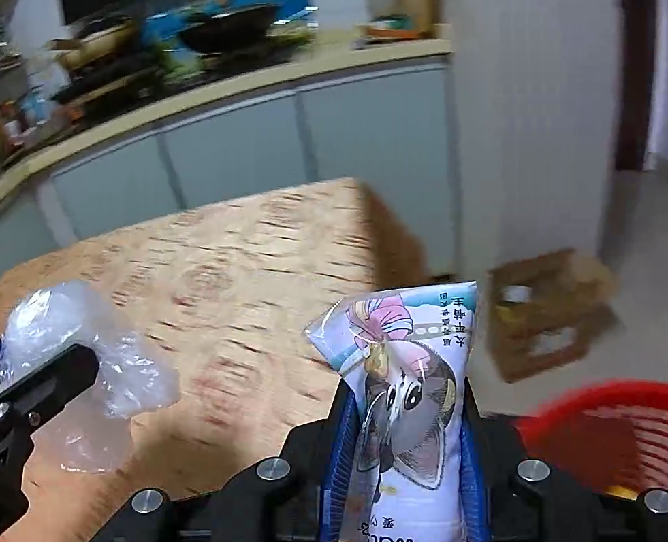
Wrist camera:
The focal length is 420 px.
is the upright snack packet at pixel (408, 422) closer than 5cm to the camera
no

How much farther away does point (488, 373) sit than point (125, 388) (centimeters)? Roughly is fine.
88cm

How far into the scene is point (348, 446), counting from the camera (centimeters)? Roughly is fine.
9cm

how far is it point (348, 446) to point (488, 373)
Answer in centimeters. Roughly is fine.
104cm

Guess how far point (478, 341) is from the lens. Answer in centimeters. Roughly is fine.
112cm

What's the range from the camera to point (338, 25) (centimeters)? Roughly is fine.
133cm

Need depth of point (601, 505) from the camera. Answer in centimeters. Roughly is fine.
6cm

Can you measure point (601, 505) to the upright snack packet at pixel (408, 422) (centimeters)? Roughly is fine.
5cm

